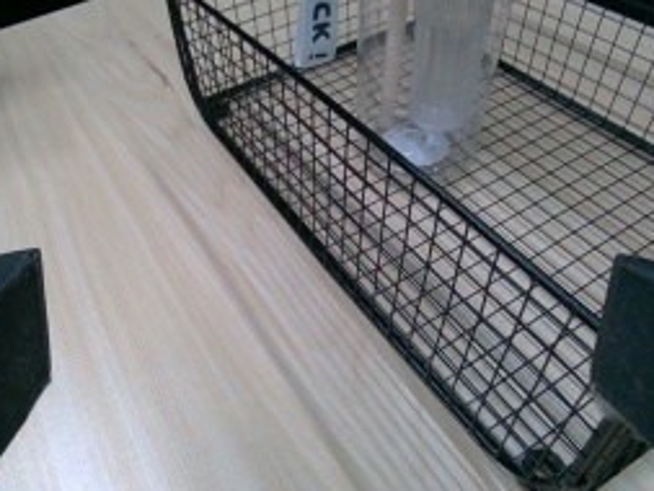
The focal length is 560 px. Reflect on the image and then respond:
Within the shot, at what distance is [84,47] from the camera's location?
470mm

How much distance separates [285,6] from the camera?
49.1 centimetres

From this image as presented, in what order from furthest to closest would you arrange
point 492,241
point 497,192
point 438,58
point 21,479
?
point 497,192 → point 438,58 → point 21,479 → point 492,241

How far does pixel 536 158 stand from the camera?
35.3 cm

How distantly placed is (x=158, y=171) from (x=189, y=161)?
2.1 centimetres

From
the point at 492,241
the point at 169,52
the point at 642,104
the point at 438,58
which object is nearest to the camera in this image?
the point at 492,241

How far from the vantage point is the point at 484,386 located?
0.258m

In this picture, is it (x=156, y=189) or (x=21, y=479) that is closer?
(x=21, y=479)

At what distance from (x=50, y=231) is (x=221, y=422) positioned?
167 mm

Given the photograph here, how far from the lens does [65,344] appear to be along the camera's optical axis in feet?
0.892

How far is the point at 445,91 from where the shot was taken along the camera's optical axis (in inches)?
11.13

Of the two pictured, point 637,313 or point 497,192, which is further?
point 497,192

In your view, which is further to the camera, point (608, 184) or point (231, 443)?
point (608, 184)

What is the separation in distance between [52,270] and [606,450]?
0.272m

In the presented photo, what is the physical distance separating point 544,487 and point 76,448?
190mm

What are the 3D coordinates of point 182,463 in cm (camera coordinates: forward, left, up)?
(23.4, 6.1, -9.2)

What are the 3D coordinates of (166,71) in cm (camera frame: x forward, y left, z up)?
(43.8, 13.0, 14.1)

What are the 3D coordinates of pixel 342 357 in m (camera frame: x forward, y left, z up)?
(0.267, -0.006, -0.052)

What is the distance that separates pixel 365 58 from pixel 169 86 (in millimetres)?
203

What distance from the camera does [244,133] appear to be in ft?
1.234

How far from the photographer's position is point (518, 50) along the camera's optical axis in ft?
1.398

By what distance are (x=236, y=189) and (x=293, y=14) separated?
0.235m

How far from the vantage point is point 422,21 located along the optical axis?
0.255 metres
